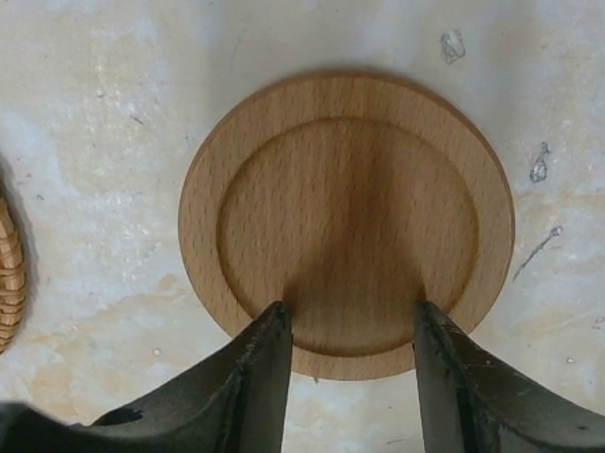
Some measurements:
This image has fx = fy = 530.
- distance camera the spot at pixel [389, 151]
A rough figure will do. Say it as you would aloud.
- Thirteen centimetres.
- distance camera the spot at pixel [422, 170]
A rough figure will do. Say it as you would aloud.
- Thirteen centimetres.
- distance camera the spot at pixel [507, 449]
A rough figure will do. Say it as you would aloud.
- Six centimetres.
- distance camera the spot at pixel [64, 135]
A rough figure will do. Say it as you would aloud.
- Fifteen centimetres.
